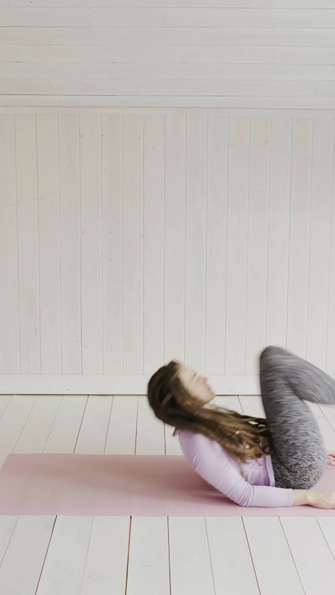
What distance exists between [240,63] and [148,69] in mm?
437

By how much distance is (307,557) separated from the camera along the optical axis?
2270 mm

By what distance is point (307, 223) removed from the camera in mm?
4082

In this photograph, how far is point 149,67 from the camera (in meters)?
3.27

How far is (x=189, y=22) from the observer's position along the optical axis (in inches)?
108

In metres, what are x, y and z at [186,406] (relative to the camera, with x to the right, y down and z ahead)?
(0.07, 0.40, 2.54)

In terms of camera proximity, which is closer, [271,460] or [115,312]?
[271,460]

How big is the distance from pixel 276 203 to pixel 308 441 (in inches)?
72.6

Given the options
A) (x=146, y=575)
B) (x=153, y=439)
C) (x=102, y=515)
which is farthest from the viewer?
(x=153, y=439)

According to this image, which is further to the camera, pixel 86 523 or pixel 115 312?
pixel 115 312

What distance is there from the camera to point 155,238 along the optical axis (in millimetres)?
4066

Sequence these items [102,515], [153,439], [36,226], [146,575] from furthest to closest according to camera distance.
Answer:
[36,226] > [153,439] > [102,515] > [146,575]

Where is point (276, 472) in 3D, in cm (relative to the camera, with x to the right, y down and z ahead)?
(41, 66, 262)

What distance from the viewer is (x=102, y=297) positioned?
4.12 m

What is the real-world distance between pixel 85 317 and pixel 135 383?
49cm

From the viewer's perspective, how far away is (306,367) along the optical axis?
104 inches

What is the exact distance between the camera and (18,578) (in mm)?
2133

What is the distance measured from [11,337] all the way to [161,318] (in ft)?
2.93

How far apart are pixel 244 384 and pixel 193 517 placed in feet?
5.65

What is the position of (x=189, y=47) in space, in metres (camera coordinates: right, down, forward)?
(0.09, -1.07, 3.00)

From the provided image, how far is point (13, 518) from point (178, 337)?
184 centimetres

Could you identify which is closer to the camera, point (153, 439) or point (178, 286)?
point (153, 439)

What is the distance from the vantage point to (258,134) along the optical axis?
4.00 m
